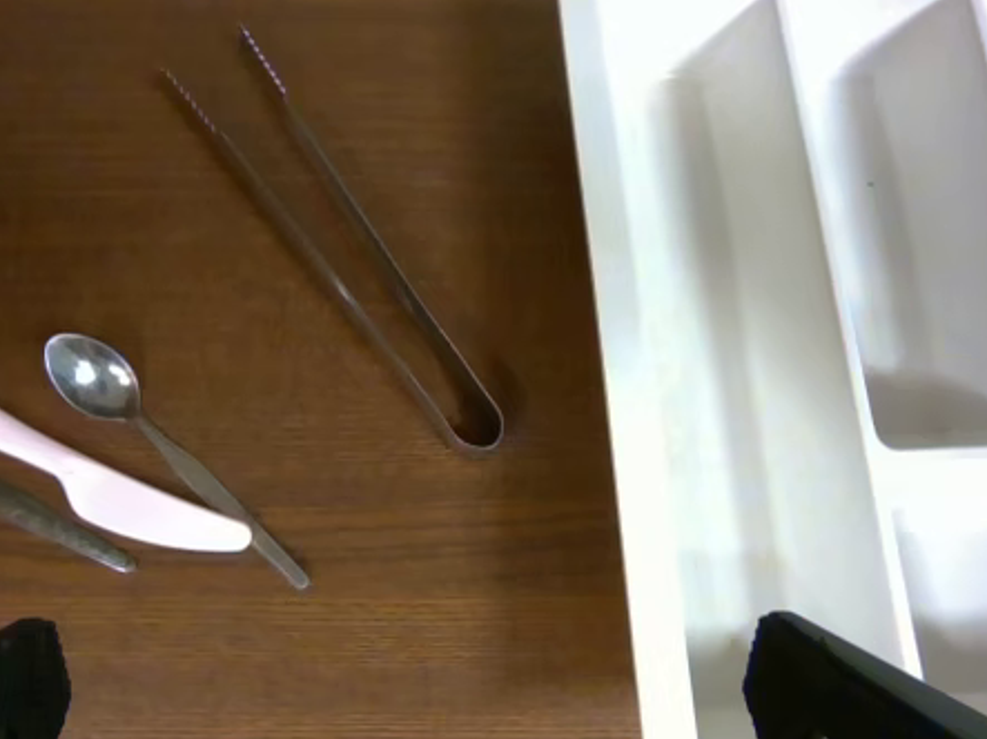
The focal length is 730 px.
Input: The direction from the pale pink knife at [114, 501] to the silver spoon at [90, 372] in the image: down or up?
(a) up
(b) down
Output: (a) up
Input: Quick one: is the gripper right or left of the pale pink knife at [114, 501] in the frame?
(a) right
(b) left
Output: (a) right
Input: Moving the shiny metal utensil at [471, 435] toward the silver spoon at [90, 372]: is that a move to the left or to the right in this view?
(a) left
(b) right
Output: (a) left
